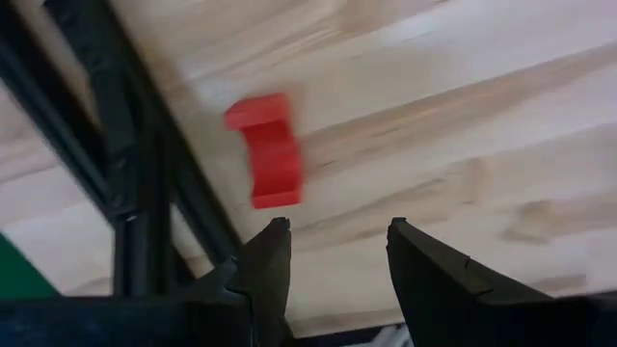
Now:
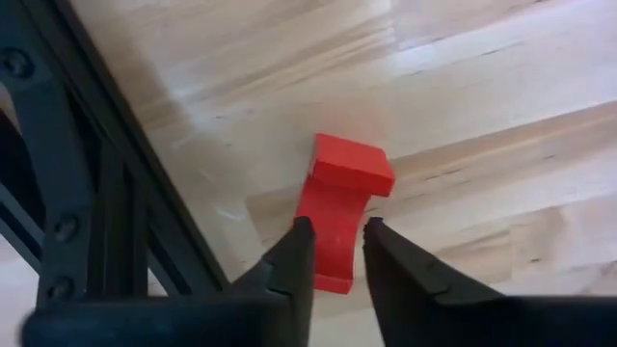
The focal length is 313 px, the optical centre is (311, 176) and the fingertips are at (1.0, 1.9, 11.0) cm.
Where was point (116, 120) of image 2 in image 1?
[149, 95]
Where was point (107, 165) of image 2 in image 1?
[145, 124]
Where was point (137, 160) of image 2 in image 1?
[165, 125]
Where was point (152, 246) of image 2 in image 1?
[178, 189]
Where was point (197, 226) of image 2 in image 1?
[206, 176]
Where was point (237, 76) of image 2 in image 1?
[230, 63]
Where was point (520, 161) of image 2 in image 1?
[445, 121]
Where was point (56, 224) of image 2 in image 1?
[116, 156]
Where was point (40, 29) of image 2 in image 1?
[104, 34]
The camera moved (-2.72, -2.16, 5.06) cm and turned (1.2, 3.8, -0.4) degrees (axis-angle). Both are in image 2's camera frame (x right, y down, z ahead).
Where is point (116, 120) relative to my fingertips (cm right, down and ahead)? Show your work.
Match in image 1: (149, 95)
Lens distortion: small
Without the rotation = (149, 95) rotated by (-1.2, -3.8, 0.4) degrees = (123, 98)
Shift in y = 98 - 120 = -22 px
Pixels from centre = 98 - 176 = -78 px
Depth = (focal length × move down - pixels from centre × move ahead) / shift = (313 × (-2.16) - (-78) × 5.06) / (-22) = (-676.08 - (-394.68)) / (-22) = -281.4 / (-22) = 12.8 cm
Right of the camera = (x - centre x) × depth / focal length = (116 - 311) × 12.8 / 313 = -8.0 cm
Down from the camera = (y - centre y) × depth / focal length = (120 - 176) × 12.8 / 313 = -2.3 cm
From the fingertips = (right, down, depth) - fingertips = (-8.0, -2.3, 12.8) - (1.0, 1.9, 11.0) = (-9.0, -4.2, 1.8) cm
Between the fingers? no
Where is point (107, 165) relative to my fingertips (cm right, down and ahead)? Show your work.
Match in image 1: (145, 124)
Lens distortion: small
Without the rotation = (145, 124) rotated by (-1.2, -3.8, 0.4) degrees = (118, 128)
Shift in y = 128 - 165 = -37 px
Pixels from centre = 128 - 176 = -48 px
Depth = (focal length × move down - pixels from centre × move ahead) / shift = (313 × (-2.16) - (-48) × 5.06) / (-37) = (-676.08 - (-242.88)) / (-37) = -433.2 / (-37) = 11.7 cm
Right of the camera = (x - centre x) × depth / focal length = (107 - 311) × 11.7 / 313 = -7.6 cm
Down from the camera = (y - centre y) × depth / focal length = (165 - 176) × 11.7 / 313 = -0.4 cm
From the fingertips = (right, down, depth) - fingertips = (-7.6, -0.4, 11.7) - (1.0, 1.9, 11.0) = (-8.6, -2.3, 0.7) cm
Between the fingers? no
